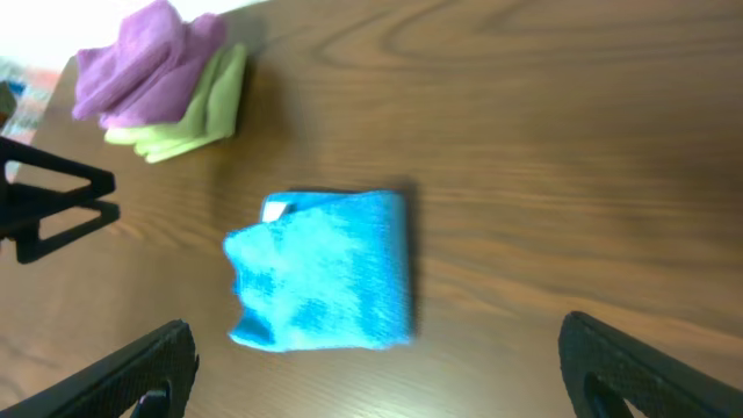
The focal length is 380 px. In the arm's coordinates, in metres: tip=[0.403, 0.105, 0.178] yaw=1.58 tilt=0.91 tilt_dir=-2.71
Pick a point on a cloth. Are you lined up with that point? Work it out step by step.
Cloth: pixel (318, 260)
Going straight down, the gripper lands at: (499, 351)
Gap right in the picture ≈ -0.121 m
Gap up in the picture ≈ 0.065 m
Picture right, in the arm's axes = (cos(yaw), sin(yaw)) = (cos(1.58), sin(1.58)) = (-0.009, 1.000)
Picture up, in the arm's axes = (-sin(yaw), cos(yaw)) = (-1.000, -0.009)
Move = gap right × picture right + gap up × picture up = -0.121 × (-0.009, 1.000) + 0.065 × (-1.000, -0.009) = (-0.064, -0.122) m
Goal = tip + move = (0.403, 0.105) + (-0.064, -0.122) = (0.339, -0.017) m
Length of the move = √((-0.064)² + (-0.122)²) = 0.138 m
Lined up (within 0.02 m)? 0.138 ≥ 0.02, so no
